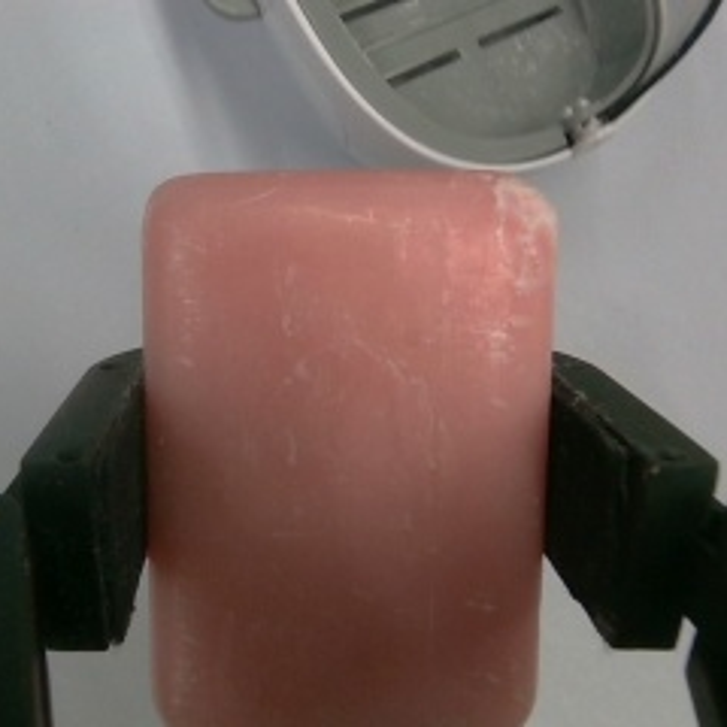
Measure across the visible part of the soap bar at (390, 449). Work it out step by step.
Actual span ≈ 4.9 cm
Edge pixels: (149, 449), (543, 449)
Span in pixels = 543 - 149 = 394 px
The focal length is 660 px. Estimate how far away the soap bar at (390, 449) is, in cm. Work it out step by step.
Distance from the camera = focal length * actual span / span in pixels = 660 * 4.9 / 394 = 8.2 cm
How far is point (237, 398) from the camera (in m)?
0.080
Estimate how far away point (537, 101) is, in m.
0.163
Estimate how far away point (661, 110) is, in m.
0.175
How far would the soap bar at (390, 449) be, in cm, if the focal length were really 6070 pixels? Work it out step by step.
Distance from the camera = focal length * actual span / span in pixels = 6070 * 4.9 / 394 = 75.5 cm
